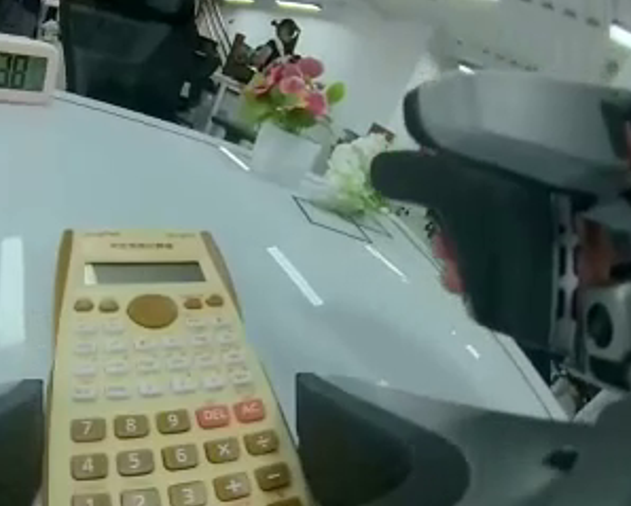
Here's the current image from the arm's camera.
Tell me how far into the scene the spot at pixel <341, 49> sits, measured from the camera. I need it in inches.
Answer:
Looking through the camera, the spot at pixel <341, 49> is about 191.8 in away.
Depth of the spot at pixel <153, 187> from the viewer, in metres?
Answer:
Measured from the camera, the spot at pixel <153, 187> is 0.245 m away.
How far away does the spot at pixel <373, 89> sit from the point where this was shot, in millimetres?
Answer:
From the lens, the spot at pixel <373, 89> is about 4935 mm away.
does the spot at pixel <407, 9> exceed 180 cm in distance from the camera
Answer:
Yes
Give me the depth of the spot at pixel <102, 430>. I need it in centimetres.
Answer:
The spot at pixel <102, 430> lies at roughly 6.5 cm from the camera.
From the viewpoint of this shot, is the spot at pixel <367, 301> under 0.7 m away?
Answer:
Yes
